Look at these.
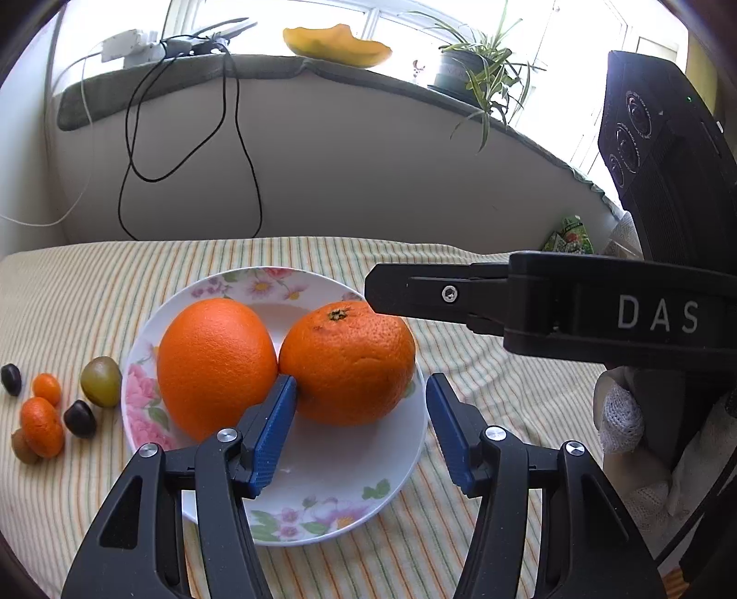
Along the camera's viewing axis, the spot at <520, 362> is 24.3 cm out.
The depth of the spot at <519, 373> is 23.2 cm.
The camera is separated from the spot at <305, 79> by 29.2 cm.
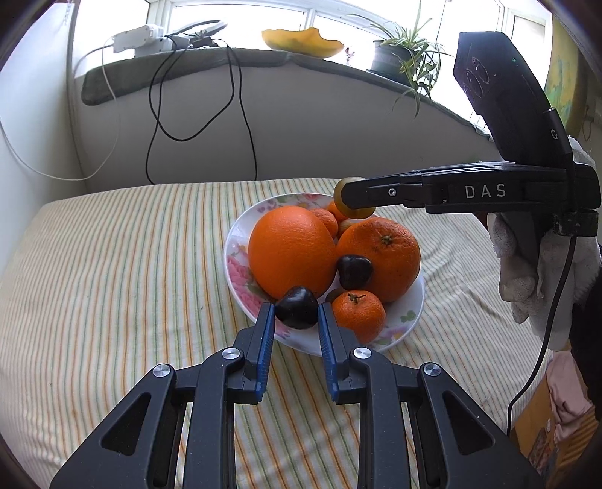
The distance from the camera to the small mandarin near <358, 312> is 13.0 cm.
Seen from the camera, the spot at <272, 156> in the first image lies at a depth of 37.0 cm.
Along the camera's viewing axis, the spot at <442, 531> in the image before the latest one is 12.4 cm out.
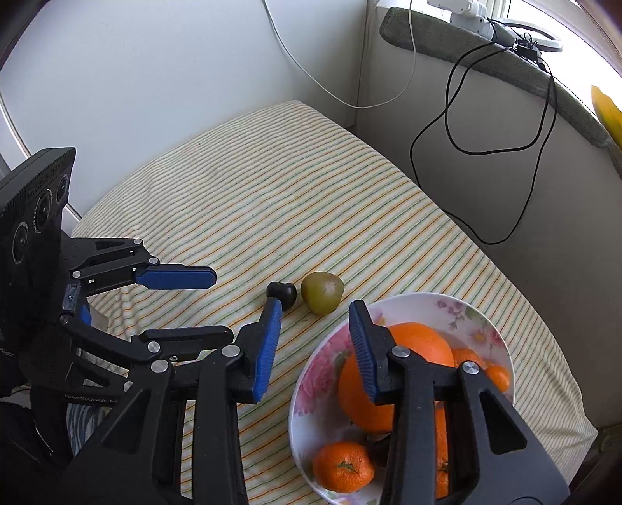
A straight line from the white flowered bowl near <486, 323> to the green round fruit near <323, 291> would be 13.4 cm long.
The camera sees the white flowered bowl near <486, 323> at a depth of 14.4 cm.
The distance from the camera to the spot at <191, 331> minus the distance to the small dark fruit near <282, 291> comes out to -6.3 cm.
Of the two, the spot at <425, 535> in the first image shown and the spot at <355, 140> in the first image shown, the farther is the spot at <355, 140> in the first image shown.
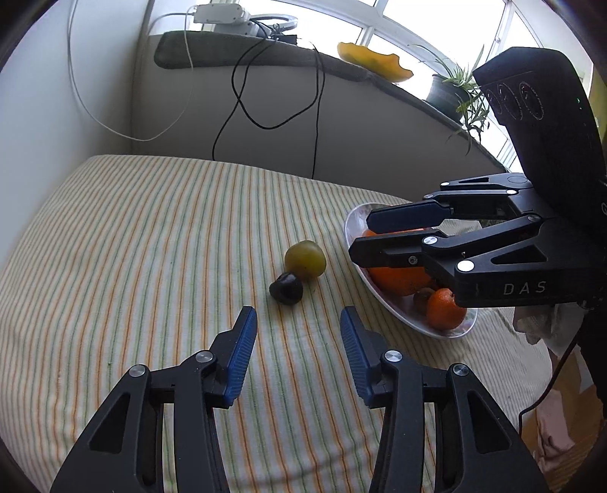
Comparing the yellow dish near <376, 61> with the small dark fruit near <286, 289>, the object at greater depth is the yellow dish.
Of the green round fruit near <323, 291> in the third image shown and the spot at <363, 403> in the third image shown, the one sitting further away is the green round fruit near <323, 291> in the third image shown.
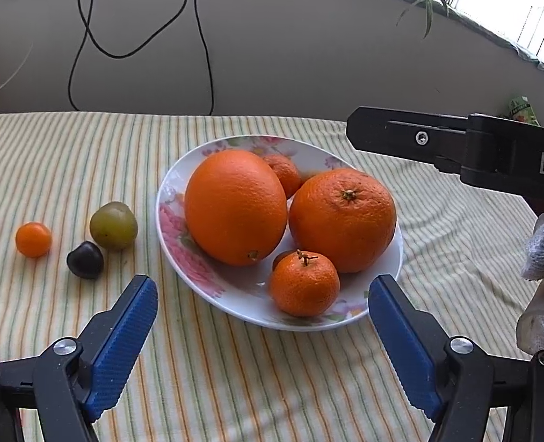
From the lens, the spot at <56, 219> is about 21.1 cm away.
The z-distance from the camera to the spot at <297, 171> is 25.4 cm.
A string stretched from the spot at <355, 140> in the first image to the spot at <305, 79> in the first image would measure 12.9 cm.
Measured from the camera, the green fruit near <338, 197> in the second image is 16.0 cm away.
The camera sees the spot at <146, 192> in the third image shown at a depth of 25.9 cm.
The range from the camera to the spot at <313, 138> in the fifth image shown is 35.8 cm.
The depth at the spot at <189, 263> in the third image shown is 20.7 cm.
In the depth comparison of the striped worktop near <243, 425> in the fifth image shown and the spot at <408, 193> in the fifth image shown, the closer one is the striped worktop near <243, 425> in the fifth image shown.
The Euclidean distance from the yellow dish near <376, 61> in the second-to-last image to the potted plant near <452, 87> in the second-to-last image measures 23.1 cm.
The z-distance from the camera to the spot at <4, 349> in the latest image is 13.7 cm.
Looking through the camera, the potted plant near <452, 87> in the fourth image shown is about 37.9 cm away.
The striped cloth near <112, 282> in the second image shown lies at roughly 16.2 cm from the camera.
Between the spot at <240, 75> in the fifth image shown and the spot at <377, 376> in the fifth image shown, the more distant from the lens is the spot at <240, 75> in the fifth image shown.
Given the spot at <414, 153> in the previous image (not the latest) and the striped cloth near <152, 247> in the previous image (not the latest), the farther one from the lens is the spot at <414, 153> in the previous image (not the latest).
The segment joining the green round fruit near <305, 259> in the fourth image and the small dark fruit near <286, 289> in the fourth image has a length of 3.0 cm.
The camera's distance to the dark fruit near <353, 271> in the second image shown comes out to 14.8 cm.
